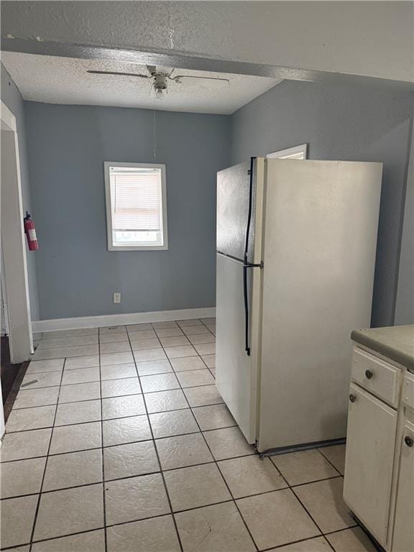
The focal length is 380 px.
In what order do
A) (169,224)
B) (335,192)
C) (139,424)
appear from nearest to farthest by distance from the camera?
1. (335,192)
2. (139,424)
3. (169,224)

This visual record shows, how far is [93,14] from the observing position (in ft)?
4.16

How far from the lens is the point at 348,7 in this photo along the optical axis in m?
1.55

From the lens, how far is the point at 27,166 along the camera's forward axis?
393cm

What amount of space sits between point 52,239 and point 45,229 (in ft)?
0.43

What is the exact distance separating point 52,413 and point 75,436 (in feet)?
1.19

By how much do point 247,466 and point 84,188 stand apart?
11.1 ft

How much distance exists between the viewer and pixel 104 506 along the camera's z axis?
179cm

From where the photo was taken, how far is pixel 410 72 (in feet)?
5.51

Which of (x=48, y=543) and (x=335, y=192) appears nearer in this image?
(x=48, y=543)

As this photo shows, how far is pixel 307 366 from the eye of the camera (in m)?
2.15

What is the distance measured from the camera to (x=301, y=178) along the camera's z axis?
1949 millimetres

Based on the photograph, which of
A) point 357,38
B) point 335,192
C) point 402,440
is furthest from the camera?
point 335,192

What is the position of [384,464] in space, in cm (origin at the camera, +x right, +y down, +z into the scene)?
(67, 72, 142)

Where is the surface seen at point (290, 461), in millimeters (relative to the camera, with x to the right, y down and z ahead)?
(474, 1052, 2125)

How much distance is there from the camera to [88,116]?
411cm

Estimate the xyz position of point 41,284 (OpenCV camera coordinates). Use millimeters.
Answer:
(-1869, 101, 4234)

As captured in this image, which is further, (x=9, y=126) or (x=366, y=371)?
(x=9, y=126)

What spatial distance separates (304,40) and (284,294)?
118cm

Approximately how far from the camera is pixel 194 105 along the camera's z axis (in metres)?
4.09

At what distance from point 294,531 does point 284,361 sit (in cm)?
79

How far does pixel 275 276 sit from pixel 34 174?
3.21 meters

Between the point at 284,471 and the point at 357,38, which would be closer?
the point at 357,38
